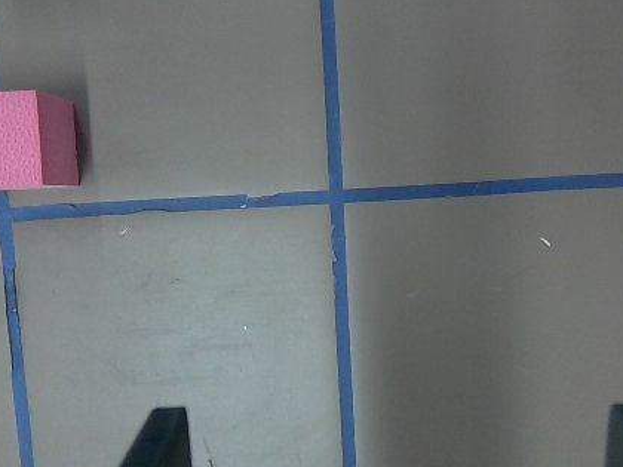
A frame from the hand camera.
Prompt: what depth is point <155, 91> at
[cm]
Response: Around 49.3 cm.

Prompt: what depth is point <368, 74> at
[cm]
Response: Around 48.3 cm.

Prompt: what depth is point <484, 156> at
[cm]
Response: Around 48.2 cm.

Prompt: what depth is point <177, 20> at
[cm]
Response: Around 48.9 cm.

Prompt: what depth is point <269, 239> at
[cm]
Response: Around 49.6 cm.

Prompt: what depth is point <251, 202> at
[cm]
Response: Around 49.5 cm.

